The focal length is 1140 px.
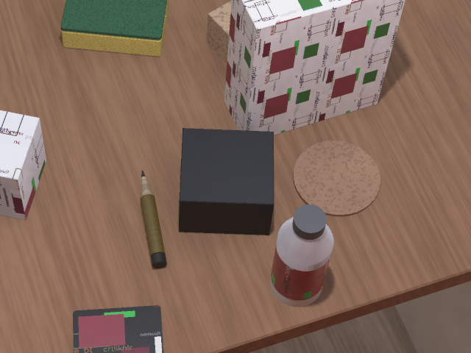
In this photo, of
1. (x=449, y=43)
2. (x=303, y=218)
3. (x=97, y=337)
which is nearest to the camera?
(x=303, y=218)

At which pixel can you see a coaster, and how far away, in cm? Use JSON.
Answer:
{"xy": [336, 178], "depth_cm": 120.9}

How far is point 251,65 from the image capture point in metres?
1.12

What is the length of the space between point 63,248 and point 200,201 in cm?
15.2

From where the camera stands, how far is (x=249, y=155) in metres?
1.15

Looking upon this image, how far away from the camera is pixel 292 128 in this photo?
1.24 m

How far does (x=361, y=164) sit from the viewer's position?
1.22 metres

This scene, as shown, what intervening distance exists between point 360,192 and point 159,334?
0.26 meters

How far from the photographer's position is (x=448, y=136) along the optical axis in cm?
124.9

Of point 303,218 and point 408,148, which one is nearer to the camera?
point 303,218

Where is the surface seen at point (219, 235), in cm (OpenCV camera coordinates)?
(-1.6, 6.1, 117.0)

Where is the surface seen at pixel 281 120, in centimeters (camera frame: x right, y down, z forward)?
(4.9, -6.0, 121.8)

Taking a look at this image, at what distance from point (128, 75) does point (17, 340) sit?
1.092 feet

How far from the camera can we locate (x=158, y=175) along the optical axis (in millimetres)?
1204

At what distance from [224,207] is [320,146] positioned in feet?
0.52

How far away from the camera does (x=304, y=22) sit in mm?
1084

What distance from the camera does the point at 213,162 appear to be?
3.743ft

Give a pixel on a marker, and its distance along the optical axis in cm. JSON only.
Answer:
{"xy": [152, 225], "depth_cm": 115.5}

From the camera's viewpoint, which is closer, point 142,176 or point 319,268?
point 319,268
